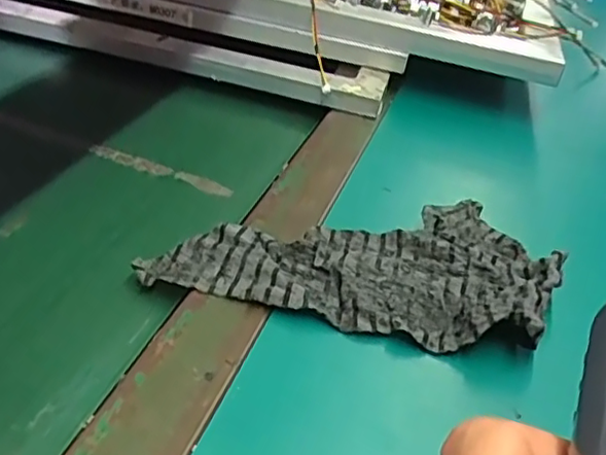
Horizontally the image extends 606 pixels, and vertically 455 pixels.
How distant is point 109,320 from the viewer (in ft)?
1.19

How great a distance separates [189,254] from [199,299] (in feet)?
0.13

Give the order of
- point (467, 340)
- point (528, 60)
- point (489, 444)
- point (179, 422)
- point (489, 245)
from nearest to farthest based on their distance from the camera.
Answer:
point (489, 444) → point (179, 422) → point (467, 340) → point (489, 245) → point (528, 60)

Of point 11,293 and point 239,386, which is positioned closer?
point 239,386

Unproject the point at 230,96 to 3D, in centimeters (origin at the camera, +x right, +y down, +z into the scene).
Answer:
(-7.0, -12.7, 61.2)

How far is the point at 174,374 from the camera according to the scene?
1.044 ft

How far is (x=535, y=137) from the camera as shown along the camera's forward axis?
631 millimetres

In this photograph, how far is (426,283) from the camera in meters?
0.38

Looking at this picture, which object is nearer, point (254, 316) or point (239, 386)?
point (239, 386)

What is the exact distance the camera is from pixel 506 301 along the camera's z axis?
0.36 m

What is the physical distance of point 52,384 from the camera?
0.32m

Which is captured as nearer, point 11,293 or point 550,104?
point 11,293

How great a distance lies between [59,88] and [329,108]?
0.888 feet

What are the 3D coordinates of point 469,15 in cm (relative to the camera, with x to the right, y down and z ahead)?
(17.2, -21.8, 65.2)

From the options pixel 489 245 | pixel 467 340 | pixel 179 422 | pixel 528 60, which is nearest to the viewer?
pixel 179 422

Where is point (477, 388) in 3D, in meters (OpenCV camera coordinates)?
(0.096, 0.088, 0.346)

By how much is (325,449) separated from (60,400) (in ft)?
0.44

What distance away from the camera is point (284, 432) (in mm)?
300

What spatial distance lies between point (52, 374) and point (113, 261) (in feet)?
0.30

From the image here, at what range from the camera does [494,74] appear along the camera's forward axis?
60.9 centimetres

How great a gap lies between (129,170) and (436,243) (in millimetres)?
244

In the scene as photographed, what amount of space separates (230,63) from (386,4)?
6.91 inches

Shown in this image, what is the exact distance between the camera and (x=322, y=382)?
1.070 feet
